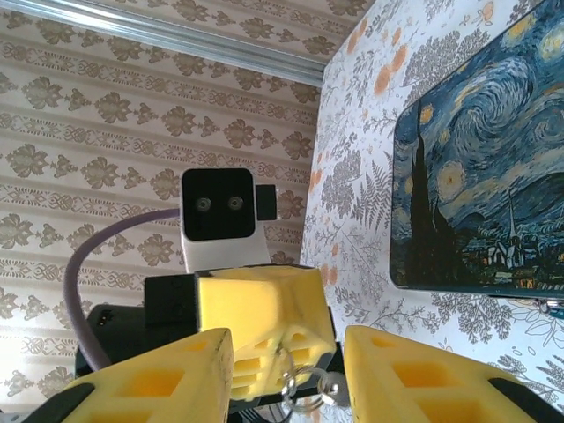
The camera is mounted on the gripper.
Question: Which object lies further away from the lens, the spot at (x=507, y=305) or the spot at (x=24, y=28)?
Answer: The spot at (x=24, y=28)

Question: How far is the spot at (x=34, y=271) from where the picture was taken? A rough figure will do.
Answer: 67 cm

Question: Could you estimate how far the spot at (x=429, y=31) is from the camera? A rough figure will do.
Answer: 37 cm

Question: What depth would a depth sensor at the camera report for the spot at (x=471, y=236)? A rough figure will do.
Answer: 17 cm

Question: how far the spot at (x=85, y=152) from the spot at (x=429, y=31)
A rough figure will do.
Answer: 67 cm

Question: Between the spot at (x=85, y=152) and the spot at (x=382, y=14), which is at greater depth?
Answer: The spot at (x=85, y=152)

